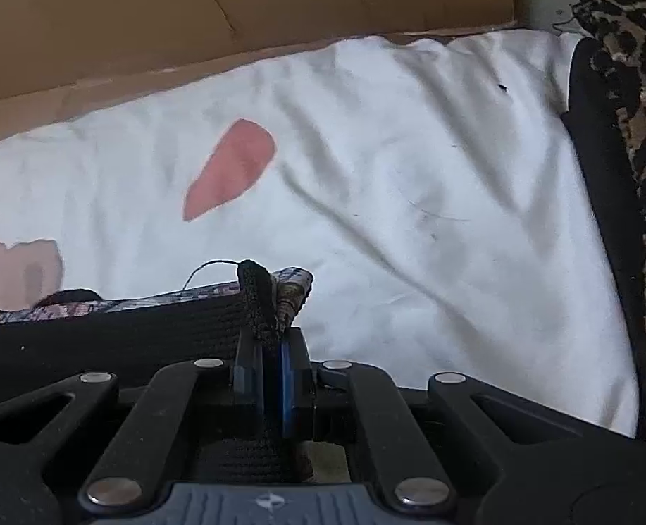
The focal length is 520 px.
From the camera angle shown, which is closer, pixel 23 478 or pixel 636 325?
pixel 23 478

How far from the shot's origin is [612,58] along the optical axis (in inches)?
7.43

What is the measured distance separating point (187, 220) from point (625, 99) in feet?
0.818

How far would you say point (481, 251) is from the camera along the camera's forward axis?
0.248 metres

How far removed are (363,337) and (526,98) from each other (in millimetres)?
167

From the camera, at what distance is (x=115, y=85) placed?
17.99 inches

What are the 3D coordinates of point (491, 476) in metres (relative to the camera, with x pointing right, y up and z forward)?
(0.024, -0.030, 0.066)

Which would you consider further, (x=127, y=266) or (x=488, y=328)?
(x=127, y=266)

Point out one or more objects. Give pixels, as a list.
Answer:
- garment [32,359]

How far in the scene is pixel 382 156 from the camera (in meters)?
0.290

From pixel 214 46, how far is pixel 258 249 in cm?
21.5

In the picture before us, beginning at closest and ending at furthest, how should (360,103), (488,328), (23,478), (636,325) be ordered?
(23,478), (636,325), (488,328), (360,103)

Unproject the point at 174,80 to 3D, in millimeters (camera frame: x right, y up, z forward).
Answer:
(-128, 157, 424)

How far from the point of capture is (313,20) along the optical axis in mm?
360

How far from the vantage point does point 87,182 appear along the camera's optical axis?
36.1 cm

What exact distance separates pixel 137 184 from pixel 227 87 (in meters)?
0.098

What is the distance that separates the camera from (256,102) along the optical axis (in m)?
0.345

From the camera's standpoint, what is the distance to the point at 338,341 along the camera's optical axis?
24.8 centimetres
